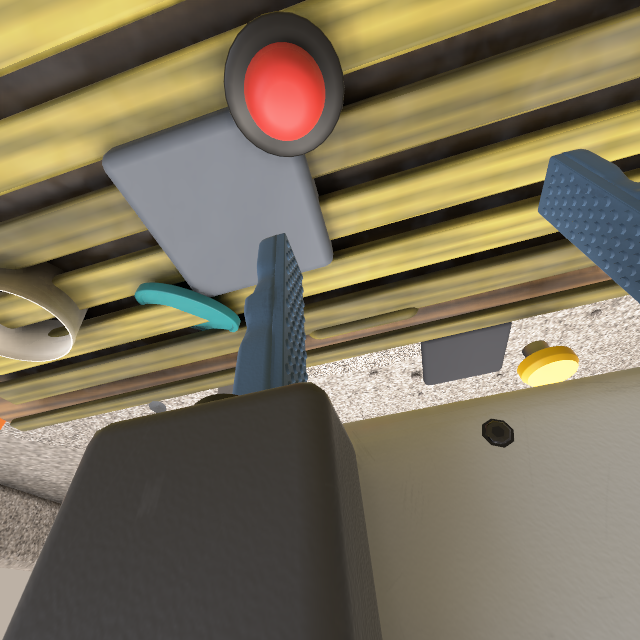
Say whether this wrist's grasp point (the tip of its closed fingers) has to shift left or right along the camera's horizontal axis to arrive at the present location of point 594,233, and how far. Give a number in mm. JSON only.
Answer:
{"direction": "right", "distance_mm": 95}

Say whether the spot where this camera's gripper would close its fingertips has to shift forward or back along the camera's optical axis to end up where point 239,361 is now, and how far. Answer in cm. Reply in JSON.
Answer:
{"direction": "back", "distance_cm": 4.8}

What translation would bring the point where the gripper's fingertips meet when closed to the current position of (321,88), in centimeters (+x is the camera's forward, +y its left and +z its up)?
(4.8, -1.1, 10.3)

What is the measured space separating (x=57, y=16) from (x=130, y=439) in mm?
265

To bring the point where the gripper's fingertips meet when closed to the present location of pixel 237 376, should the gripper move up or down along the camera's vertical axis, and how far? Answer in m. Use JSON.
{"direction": "down", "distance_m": 0.042}

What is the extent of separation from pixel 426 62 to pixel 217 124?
0.15 meters

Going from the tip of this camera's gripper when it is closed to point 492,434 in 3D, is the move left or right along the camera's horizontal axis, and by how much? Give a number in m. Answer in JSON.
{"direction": "right", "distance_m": 0.035}

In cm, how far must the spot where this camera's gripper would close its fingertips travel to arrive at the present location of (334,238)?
17.0

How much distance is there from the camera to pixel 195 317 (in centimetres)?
35.1

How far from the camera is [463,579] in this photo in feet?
0.12

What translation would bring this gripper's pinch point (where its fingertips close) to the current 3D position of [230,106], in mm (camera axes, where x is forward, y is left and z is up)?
(62, 44, 102)

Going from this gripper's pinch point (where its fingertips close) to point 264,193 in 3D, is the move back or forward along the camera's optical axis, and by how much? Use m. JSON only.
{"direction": "forward", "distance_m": 0.110}

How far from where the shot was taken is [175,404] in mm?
1952

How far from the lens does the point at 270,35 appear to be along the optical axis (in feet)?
0.57

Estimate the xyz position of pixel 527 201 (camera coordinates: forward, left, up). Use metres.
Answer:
(0.290, -0.187, 0.107)

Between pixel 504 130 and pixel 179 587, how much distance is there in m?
0.34

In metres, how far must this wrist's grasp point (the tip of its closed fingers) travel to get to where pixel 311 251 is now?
0.15

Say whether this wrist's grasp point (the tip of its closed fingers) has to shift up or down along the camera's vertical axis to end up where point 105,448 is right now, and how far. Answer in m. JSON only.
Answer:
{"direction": "down", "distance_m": 0.043}

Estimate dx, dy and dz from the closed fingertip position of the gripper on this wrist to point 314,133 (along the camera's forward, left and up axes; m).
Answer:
(0.074, -0.007, 0.093)

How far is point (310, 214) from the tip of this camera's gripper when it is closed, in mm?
137
